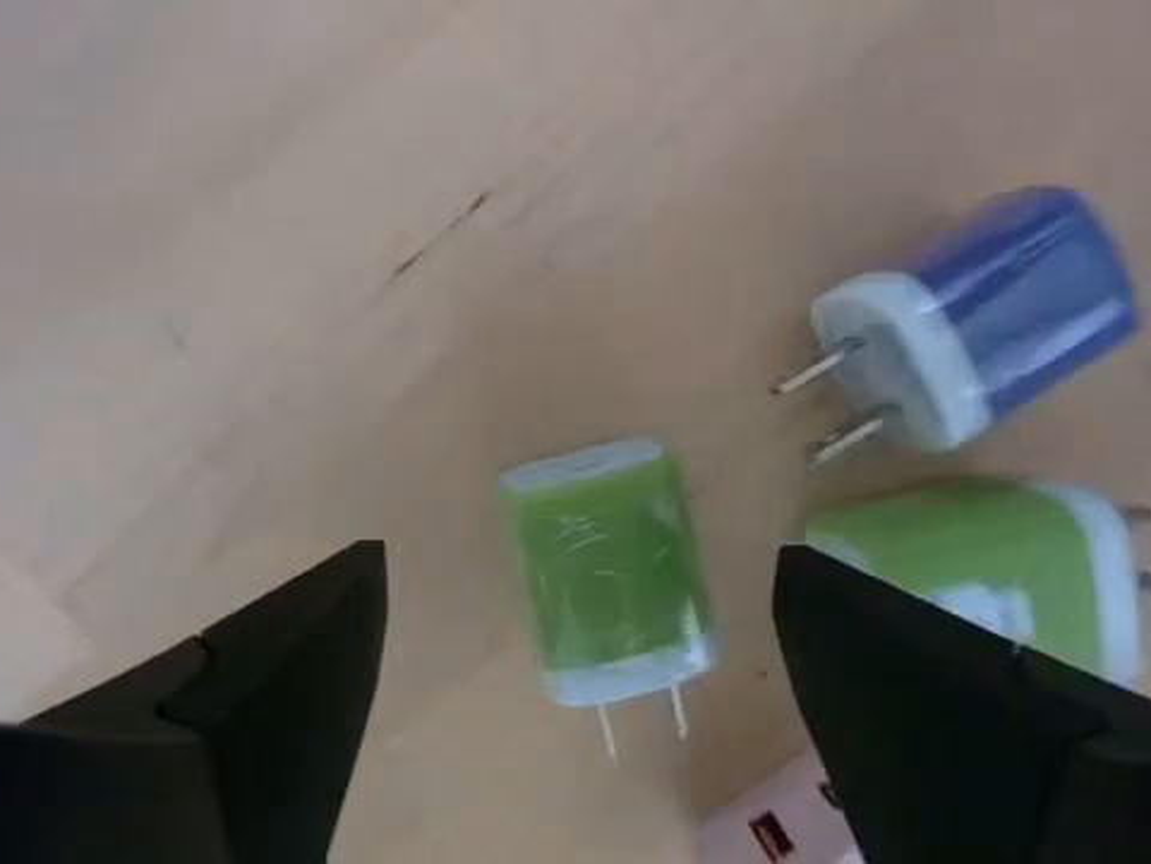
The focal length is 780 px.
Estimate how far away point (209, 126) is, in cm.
13.2
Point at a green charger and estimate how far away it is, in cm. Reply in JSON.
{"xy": [605, 572], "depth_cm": 12.7}
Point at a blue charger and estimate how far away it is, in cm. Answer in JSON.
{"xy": [979, 313], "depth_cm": 11.0}
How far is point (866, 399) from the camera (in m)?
0.139
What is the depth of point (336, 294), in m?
0.138
